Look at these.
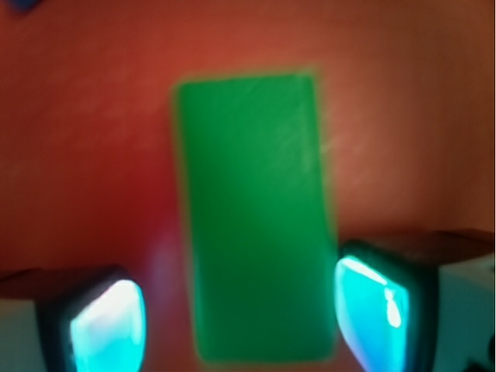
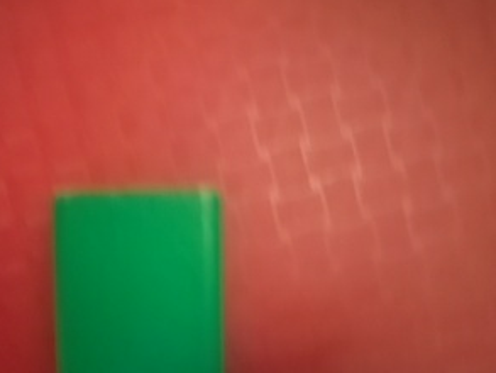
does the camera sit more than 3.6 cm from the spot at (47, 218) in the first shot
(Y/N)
Y
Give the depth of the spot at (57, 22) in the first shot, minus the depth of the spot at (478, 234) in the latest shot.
-4.9 cm
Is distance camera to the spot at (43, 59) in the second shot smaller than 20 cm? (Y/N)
Y
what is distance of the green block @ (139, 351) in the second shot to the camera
Approx. 10.0 cm
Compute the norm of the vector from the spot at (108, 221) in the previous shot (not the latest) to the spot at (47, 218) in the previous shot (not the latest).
Approx. 1.9 cm
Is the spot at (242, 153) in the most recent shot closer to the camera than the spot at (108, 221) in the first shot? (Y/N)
N
